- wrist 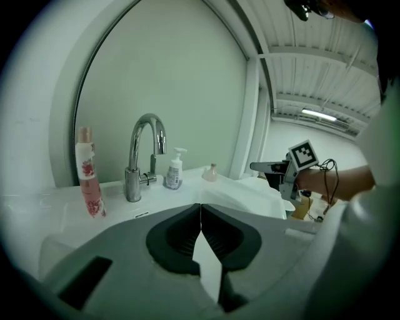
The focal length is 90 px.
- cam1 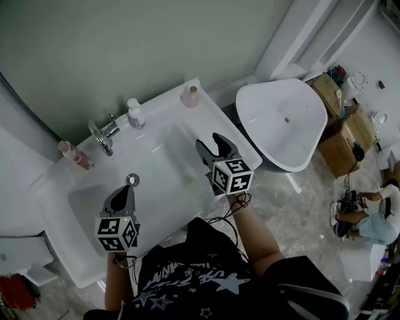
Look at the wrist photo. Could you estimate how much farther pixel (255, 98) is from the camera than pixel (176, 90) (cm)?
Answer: By about 70.0 cm.
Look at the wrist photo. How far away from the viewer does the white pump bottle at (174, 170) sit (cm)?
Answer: 35.7 cm or so.
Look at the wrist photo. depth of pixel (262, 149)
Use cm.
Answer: The camera is 263.1 cm from pixel (262, 149).
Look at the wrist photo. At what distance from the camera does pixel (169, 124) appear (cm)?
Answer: It's about 51.8 cm away.
